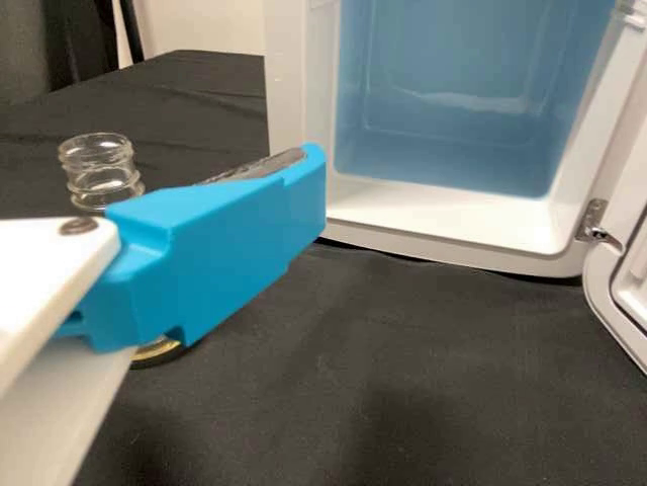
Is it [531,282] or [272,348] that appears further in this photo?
[531,282]

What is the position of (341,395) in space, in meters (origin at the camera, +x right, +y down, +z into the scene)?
(0.013, 0.092, 0.267)

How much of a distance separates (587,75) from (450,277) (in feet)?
0.626

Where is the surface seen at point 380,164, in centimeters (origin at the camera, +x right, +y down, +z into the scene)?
(6.4, -8.3, 46.3)

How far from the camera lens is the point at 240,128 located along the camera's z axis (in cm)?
64.1

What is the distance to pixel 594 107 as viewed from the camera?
322 millimetres

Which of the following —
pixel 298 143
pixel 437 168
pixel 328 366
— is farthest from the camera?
pixel 437 168

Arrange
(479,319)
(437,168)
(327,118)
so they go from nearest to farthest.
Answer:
(479,319) < (327,118) < (437,168)

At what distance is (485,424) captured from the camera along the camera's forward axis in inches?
9.85

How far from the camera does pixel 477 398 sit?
26.5 centimetres

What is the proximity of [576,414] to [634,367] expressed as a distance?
62 millimetres

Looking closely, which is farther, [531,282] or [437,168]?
[437,168]

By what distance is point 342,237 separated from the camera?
1.279 ft

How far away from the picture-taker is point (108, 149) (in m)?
0.247

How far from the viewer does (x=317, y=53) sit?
344 mm

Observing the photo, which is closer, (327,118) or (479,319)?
(479,319)

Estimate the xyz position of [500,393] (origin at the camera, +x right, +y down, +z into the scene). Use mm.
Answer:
(109, 90, 267)

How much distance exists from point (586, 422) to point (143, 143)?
0.574 meters

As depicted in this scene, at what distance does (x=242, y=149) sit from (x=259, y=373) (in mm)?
367

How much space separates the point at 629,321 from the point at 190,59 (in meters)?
0.992

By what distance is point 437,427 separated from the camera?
0.818 ft

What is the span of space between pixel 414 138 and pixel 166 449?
1.349 feet

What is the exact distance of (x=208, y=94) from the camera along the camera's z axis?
781mm
